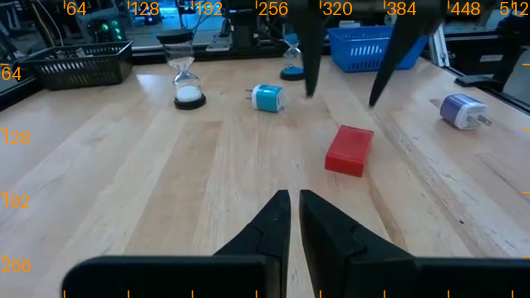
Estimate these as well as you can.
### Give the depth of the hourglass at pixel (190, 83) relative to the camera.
0.374 m.

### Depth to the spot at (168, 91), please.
0.437 m.

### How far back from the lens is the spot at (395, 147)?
0.278 m.

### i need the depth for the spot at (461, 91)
0.386 m.

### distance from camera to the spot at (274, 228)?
0.071 m.

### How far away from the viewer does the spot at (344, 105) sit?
0.365 m.

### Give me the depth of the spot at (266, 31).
0.590 m.

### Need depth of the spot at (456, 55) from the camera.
0.579 m.

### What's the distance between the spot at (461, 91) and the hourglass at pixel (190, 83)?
0.391 m.

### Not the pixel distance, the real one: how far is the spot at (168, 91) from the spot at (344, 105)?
0.278 m.

